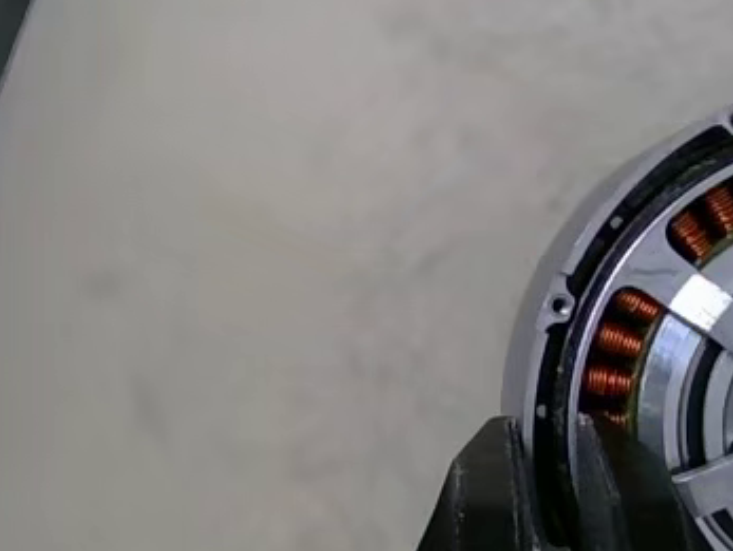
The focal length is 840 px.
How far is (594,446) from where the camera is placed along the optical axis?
84 mm

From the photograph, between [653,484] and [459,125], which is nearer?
[653,484]

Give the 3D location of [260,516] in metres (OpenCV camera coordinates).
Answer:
(-0.021, 0.048, 0.165)

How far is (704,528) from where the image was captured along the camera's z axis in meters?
0.10

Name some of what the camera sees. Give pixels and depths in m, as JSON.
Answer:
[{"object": "motor housing", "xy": [581, 305], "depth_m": 0.102}]

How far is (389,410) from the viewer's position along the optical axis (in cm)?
16.7

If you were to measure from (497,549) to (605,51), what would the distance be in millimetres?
144

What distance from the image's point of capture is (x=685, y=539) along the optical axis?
72 millimetres

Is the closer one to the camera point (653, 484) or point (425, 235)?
point (653, 484)

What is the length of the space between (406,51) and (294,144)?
0.111ft

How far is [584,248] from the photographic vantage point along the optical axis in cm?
10.3

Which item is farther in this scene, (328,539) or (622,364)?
(328,539)

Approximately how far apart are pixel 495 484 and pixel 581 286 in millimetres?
33

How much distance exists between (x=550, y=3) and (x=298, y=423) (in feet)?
0.37

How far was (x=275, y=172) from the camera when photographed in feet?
0.62

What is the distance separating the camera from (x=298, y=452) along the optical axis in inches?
6.60

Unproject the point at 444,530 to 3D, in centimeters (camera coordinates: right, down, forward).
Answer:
(0.7, 2.4, 7.6)

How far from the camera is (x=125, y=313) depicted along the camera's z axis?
0.18 metres
